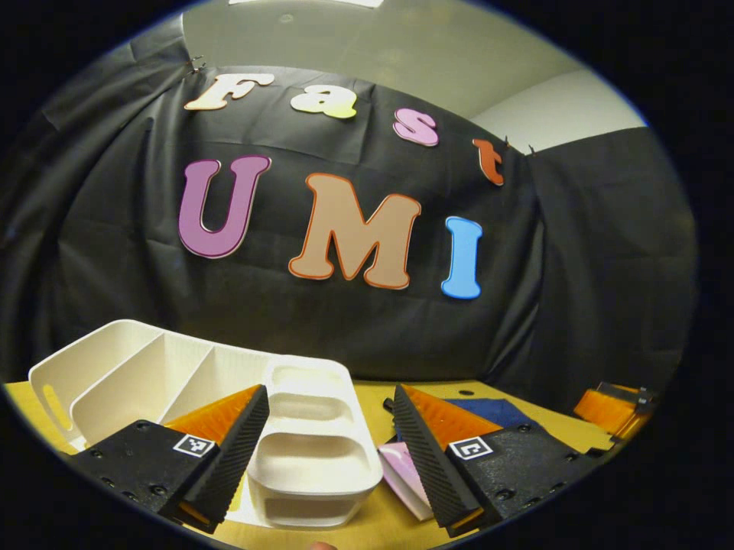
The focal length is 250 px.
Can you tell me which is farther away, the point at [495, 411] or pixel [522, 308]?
pixel [522, 308]
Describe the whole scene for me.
A fisheye view over a yellow tabletop, with two black and orange gripper fingers reaching in from the bottom. White plastic trays with compartments sit on the table, along with a pink item and something dark blue on the right. Behind it all hangs a black cloth with colorful letters spelling "Fast UMI".
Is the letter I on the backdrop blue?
Yes, it's bright blue.
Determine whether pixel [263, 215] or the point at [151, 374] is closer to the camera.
the point at [151, 374]
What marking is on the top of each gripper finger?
Each has a small square black-and-white fiducial-style tag.
